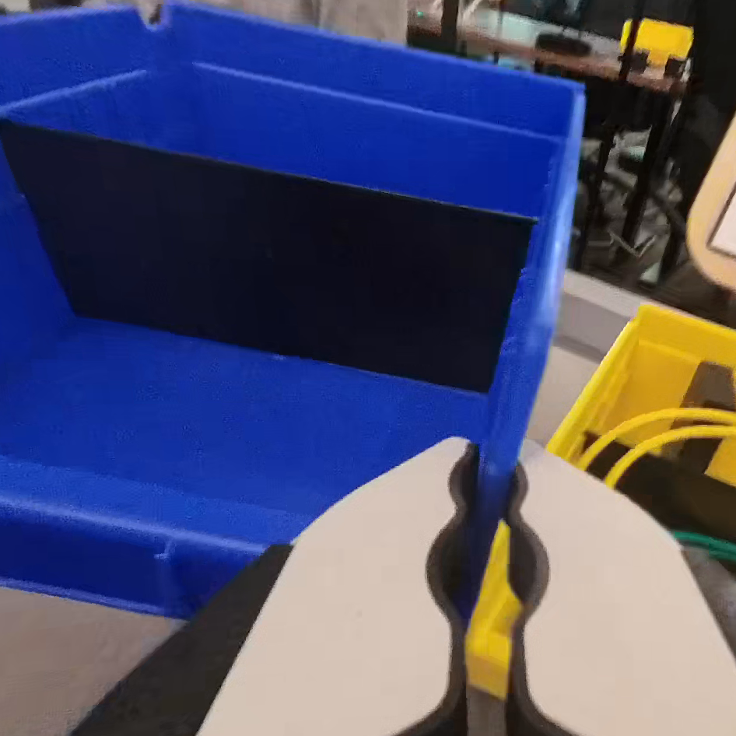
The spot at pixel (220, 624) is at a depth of 3.2 inches.
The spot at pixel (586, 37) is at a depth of 106.1 inches.
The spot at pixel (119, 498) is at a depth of 5.4 inches.
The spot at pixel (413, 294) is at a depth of 9.9 inches.
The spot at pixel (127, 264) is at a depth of 10.9 inches.
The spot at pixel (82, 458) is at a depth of 8.9 inches.
